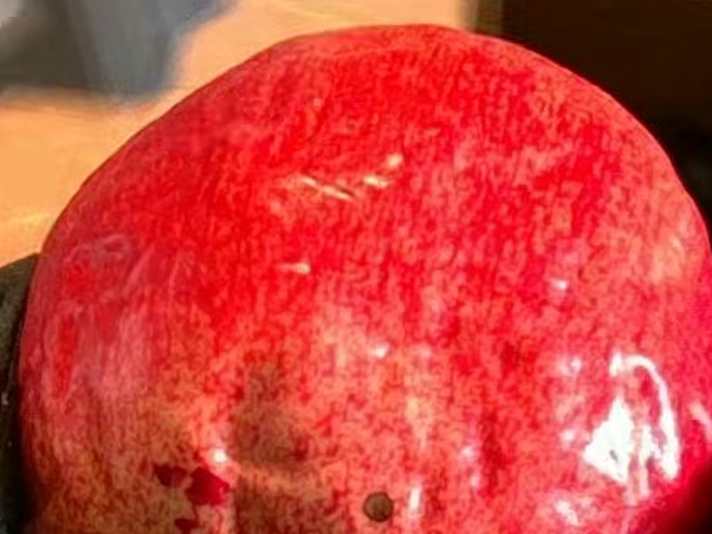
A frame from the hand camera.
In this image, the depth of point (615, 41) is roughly 113.9 centimeters.
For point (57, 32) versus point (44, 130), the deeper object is point (44, 130).
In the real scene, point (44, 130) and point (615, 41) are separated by 77.1 centimeters, point to point.
